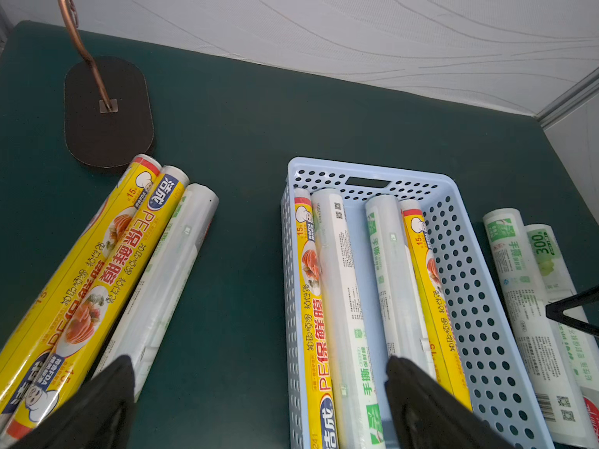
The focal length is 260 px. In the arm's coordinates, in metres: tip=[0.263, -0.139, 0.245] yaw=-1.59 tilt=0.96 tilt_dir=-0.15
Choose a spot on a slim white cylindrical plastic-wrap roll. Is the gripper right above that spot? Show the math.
Slim white cylindrical plastic-wrap roll: pixel (357, 407)
Going straight down, the gripper lands at: (227, 369)
Offset right in the image ≈ 0.132 m
Offset up in the image ≈ -0.034 m
Image right, in the arm's axes = (cos(yaw), sin(yaw)) = (cos(-1.59), sin(-1.59)) = (-0.019, -1.000)
Image up, in the arm's axes = (-sin(yaw), cos(yaw)) = (1.000, -0.019)
Move = offset right × image right + offset up × image up = 0.132 × (-0.019, -1.000) + (-0.034) × (1.000, -0.019) = (-0.037, -0.131) m
Goal = tip + move = (0.263, -0.139) + (-0.037, -0.131) = (0.226, -0.270) m
Distance to move = √((-0.037)² + (-0.131)²) = 0.136 m
Lined up (within 0.02 m)? 0.136 ≥ 0.02, so no
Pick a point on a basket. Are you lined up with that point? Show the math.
Basket: pixel (504, 401)
Going straight down, the gripper lands at: (227, 369)
Offset right in the image ≈ 0.306 m
Offset up in the image ≈ -0.032 m
Image right, in the arm's axes = (cos(yaw), sin(yaw)) = (cos(-1.59), sin(-1.59)) = (-0.019, -1.000)
Image up, in the arm's axes = (-sin(yaw), cos(yaw)) = (1.000, -0.019)
Move = offset right × image right + offset up × image up = 0.306 × (-0.019, -1.000) + (-0.032) × (1.000, -0.019) = (-0.038, -0.305) m
Goal = tip + move = (0.263, -0.139) + (-0.038, -0.305) = (0.225, -0.444) m
Distance to move = √((-0.038)² + (-0.305)²) = 0.307 m
Lined up (within 0.02 m)? 0.307 ≥ 0.02, so no
